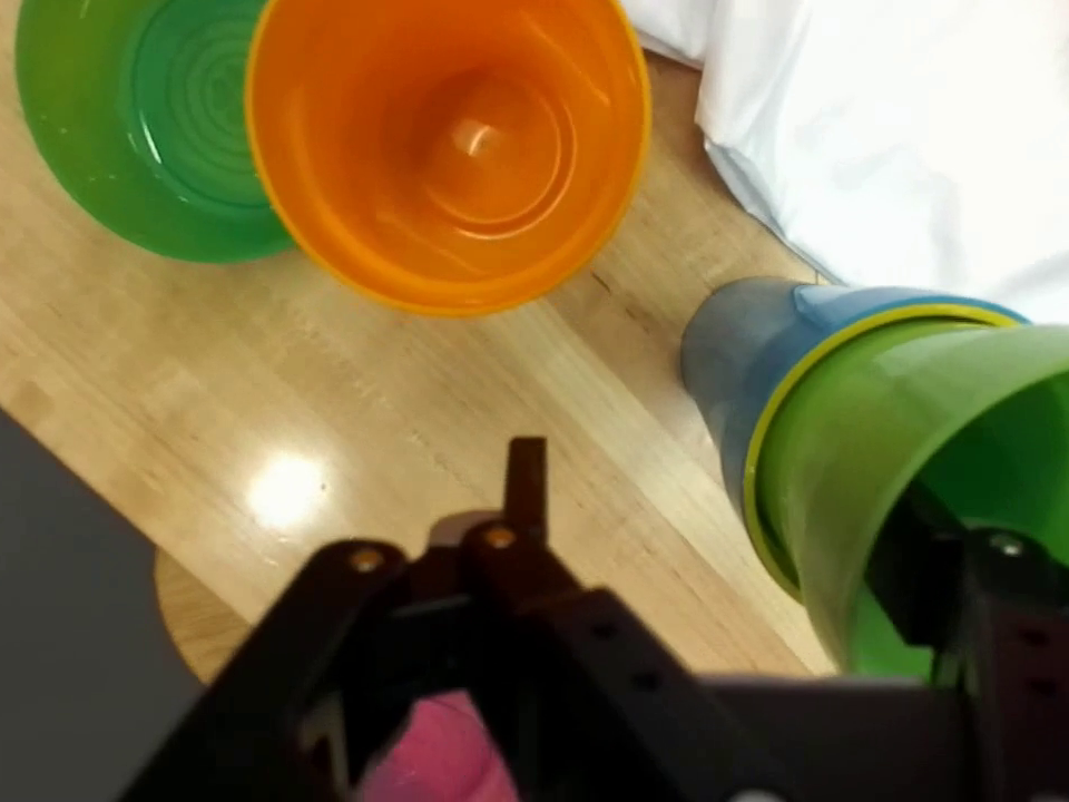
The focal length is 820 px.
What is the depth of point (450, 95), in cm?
31.2
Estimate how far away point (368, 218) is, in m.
0.226
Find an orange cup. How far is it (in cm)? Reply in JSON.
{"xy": [448, 113], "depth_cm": 31.5}
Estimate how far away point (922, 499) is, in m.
0.139
